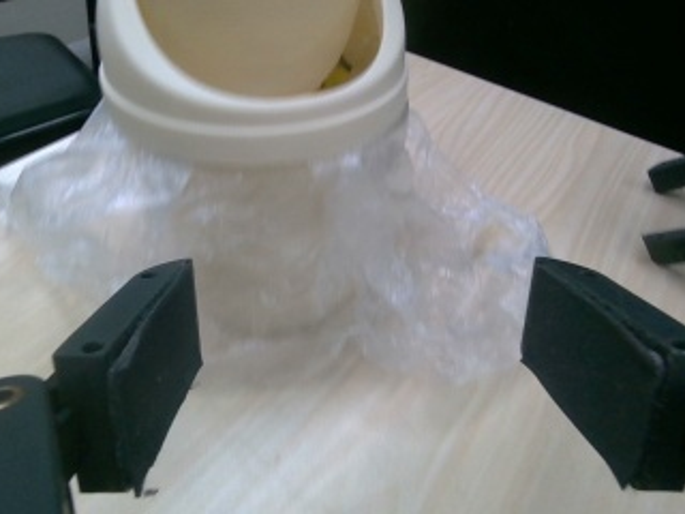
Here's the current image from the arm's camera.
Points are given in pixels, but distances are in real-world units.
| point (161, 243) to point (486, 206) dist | 20.4 cm |
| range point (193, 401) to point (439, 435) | 12.6 cm |
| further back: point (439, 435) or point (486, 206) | point (486, 206) |
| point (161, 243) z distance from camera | 18.5 cm |
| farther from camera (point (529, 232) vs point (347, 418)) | point (529, 232) |
